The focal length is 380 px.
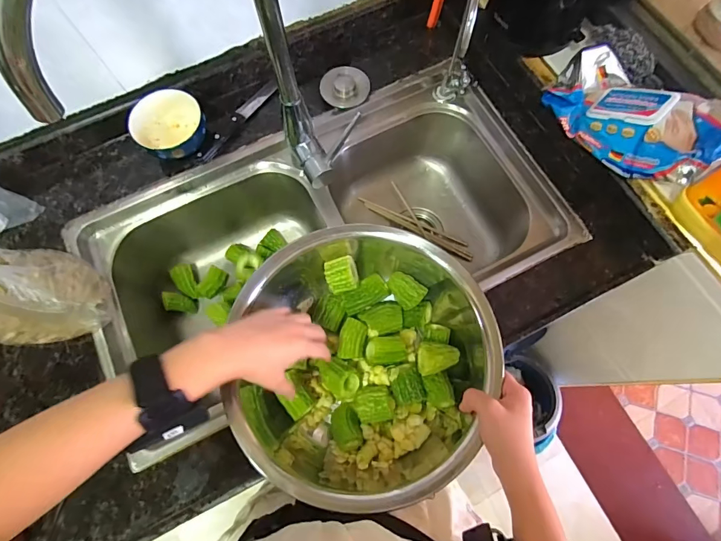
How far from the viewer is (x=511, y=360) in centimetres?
106.7

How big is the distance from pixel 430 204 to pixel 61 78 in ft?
2.06

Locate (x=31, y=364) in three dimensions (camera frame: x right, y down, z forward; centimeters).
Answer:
(-44.6, 12.8, 51.9)

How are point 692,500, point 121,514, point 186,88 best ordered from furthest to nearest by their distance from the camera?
point 692,500, point 186,88, point 121,514

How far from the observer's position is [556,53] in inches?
24.71

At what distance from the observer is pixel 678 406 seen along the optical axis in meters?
1.32

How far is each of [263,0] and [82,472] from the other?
42.8cm

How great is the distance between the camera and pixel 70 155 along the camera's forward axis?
60.4 centimetres

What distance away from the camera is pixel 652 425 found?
1.28 metres

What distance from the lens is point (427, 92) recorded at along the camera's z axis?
70.1 cm

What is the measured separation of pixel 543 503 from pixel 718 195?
1.343 ft

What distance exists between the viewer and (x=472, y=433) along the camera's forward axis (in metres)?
0.41

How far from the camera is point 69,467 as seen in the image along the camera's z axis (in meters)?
0.26

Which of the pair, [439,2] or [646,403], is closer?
[439,2]

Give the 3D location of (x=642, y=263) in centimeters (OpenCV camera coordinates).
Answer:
(41.9, -1.0, 56.9)

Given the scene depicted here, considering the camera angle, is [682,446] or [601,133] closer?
[601,133]

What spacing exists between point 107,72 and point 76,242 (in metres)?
0.25

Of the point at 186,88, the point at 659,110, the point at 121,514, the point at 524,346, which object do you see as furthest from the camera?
the point at 524,346

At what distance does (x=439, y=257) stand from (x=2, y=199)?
0.63 m

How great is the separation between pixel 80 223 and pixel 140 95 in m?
0.22

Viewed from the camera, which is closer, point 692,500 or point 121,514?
point 121,514

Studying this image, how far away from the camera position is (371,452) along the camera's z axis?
458 mm

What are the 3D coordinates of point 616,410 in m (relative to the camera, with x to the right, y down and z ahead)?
(0.843, 0.463, 1.263)
